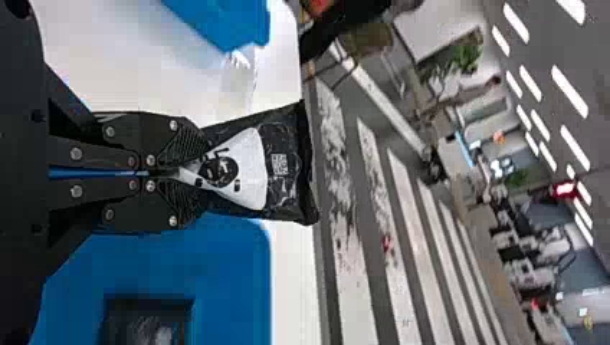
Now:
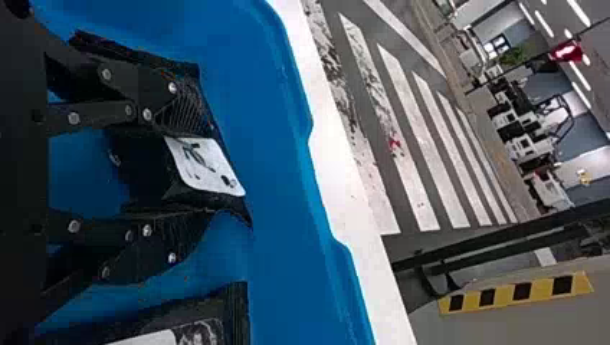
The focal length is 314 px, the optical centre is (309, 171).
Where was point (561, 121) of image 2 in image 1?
[563, 252]
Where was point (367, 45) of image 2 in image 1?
[378, 150]
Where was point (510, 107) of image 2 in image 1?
[511, 228]
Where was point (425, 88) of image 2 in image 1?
[428, 197]
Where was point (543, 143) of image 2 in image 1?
[543, 271]
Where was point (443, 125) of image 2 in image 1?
[442, 238]
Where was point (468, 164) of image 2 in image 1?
[463, 283]
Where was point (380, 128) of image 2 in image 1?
[377, 234]
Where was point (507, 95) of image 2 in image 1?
[509, 215]
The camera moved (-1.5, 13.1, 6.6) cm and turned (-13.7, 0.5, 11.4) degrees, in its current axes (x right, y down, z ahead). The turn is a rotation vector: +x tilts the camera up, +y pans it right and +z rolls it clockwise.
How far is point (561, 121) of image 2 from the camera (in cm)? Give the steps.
Same point in image 1: (563, 252)
Lens distortion: small
Corrected for the turn = (563, 252) rotated by (13.7, -0.5, -11.4) degrees = (559, 125)
Shift in y = 125 - 121 = 4 px, too small to triangulate
Depth ~ 600.6 cm
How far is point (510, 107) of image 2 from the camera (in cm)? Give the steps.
Same point in image 1: (511, 228)
Lens distortion: small
Corrected for the turn = (511, 228) rotated by (13.7, -0.5, -11.4) degrees = (507, 112)
Shift in y = 112 - 107 = 5 px, too small to triangulate
Depth ~ 642.6 cm
